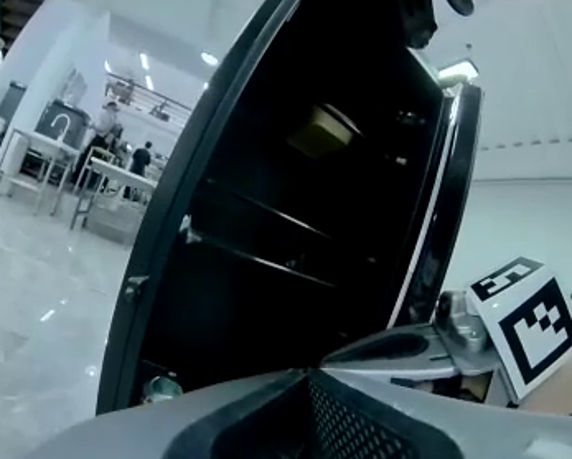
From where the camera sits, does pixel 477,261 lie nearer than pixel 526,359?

no

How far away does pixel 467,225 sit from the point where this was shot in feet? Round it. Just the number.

9

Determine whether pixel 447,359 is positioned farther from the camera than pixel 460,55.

no

